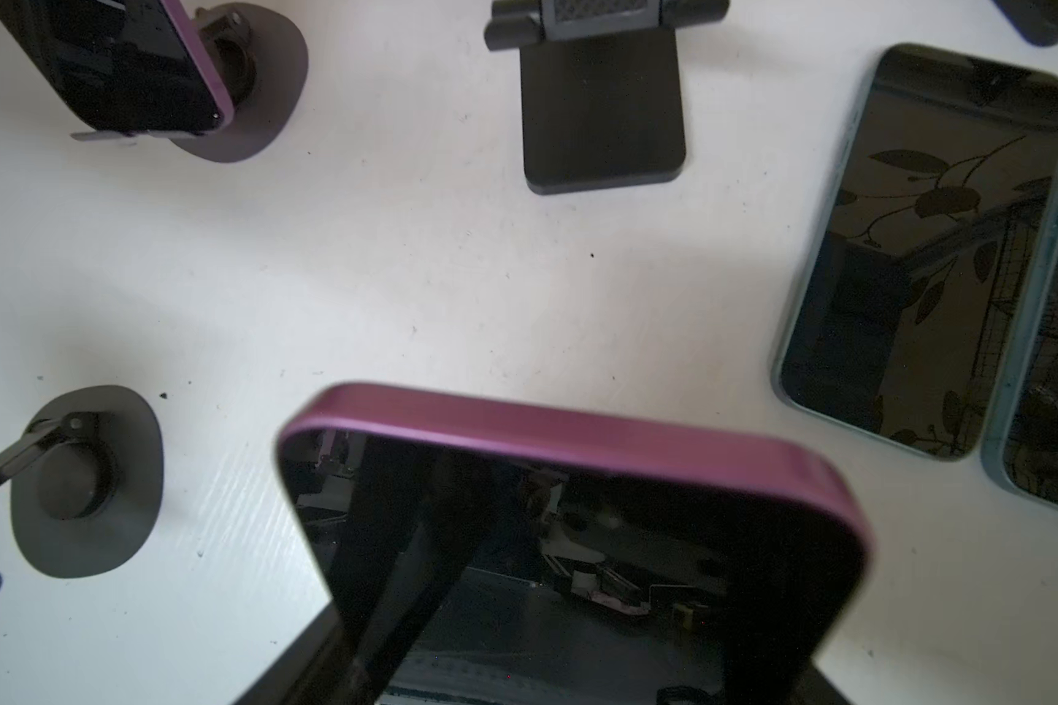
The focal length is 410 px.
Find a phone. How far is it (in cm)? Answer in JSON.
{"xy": [888, 362], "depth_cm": 15.6}
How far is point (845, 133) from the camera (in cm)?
17.6
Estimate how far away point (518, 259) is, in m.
0.186
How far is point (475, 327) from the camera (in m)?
0.185
